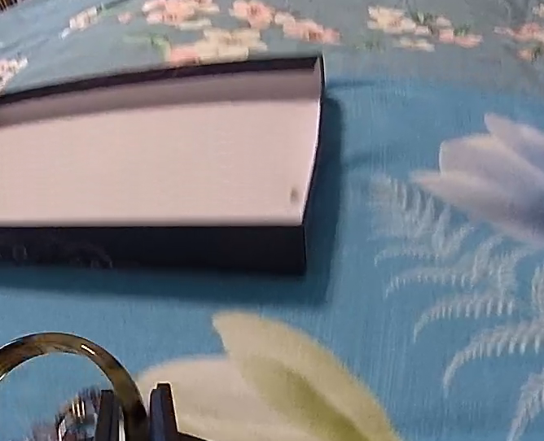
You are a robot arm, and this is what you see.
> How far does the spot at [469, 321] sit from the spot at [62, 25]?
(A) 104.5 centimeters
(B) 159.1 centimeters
A
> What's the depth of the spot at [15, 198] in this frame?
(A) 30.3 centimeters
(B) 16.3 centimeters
A
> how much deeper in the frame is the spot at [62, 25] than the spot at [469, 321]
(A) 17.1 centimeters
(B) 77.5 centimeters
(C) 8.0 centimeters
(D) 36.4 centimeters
B
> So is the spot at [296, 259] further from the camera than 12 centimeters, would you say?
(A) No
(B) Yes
B
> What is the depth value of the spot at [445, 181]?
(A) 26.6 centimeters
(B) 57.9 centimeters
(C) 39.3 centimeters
A
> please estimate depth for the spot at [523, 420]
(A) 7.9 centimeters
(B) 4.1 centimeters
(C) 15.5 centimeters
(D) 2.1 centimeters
C
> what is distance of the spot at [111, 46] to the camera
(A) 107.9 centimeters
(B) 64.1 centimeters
B
